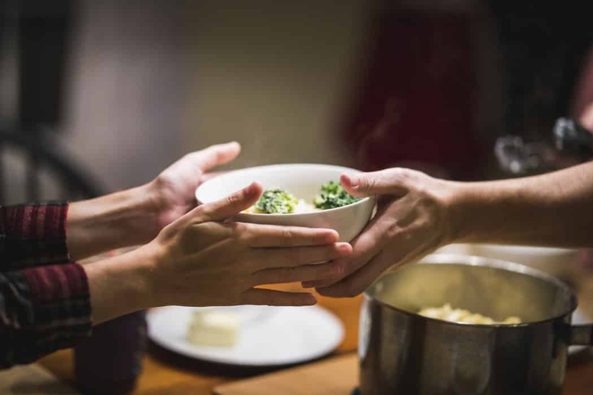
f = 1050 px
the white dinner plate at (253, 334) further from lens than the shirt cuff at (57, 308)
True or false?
True
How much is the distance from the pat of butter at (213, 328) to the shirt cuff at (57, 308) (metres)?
0.335
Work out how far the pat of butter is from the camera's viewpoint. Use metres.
1.236
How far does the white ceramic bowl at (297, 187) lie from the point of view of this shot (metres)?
1.123
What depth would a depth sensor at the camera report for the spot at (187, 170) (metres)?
1.147
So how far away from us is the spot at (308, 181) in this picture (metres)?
1.120
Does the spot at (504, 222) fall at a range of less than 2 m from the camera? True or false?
True
